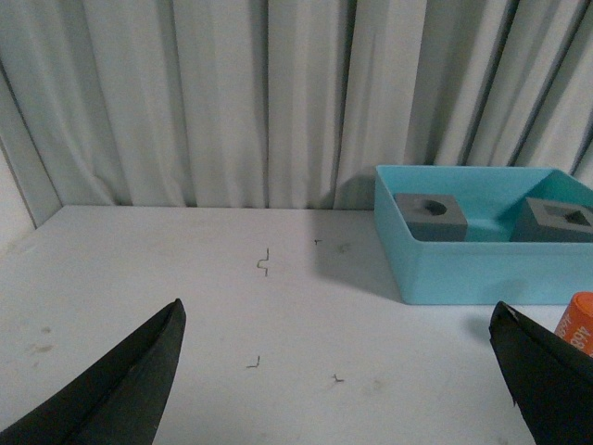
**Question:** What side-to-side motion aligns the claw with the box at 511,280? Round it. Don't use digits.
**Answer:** right: ten inches

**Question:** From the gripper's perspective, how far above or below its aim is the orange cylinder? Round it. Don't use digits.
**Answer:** down: eight inches

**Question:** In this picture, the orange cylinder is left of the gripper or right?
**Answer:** right

